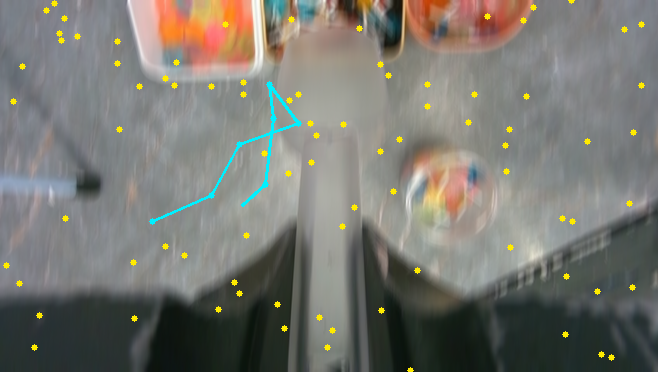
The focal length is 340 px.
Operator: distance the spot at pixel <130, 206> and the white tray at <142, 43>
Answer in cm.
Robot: roughly 19.5 cm
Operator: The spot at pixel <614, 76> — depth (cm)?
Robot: roughly 31.9 cm
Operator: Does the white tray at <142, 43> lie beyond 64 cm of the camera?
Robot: no
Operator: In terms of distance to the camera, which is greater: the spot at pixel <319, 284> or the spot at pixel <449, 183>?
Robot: the spot at pixel <449, 183>
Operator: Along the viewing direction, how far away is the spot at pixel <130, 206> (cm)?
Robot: roughly 38.2 cm
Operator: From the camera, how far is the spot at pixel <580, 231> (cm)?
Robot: roughly 37.2 cm
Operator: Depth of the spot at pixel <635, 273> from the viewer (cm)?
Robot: roughly 38.2 cm
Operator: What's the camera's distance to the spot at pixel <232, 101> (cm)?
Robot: roughly 34.0 cm
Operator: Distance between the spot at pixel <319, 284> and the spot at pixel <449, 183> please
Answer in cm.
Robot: roughly 24.1 cm
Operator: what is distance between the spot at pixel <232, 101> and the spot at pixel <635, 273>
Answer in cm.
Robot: roughly 48.9 cm
